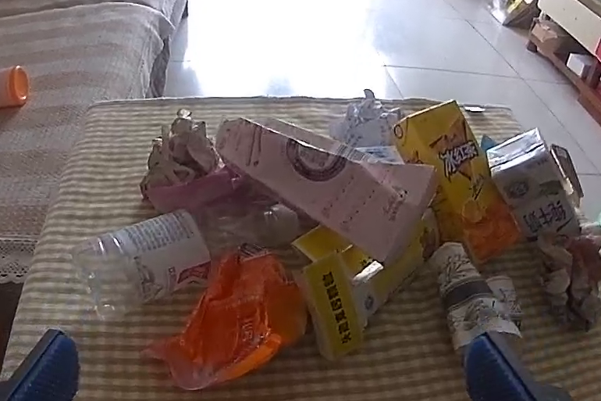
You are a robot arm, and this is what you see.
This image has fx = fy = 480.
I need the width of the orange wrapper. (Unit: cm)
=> 9.8
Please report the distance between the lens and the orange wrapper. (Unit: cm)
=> 28.3
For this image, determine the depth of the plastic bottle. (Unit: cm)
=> 30.3
